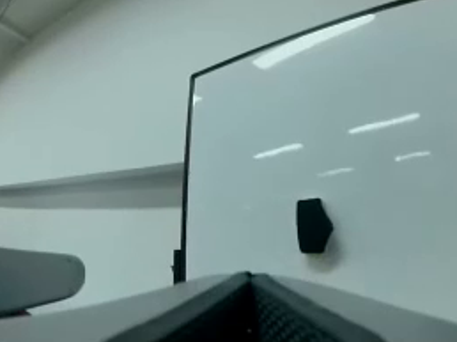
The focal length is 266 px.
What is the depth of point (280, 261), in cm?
56.6
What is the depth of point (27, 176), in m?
1.437
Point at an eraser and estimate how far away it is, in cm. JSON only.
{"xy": [314, 225], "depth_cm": 51.8}
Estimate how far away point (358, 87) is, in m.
0.596
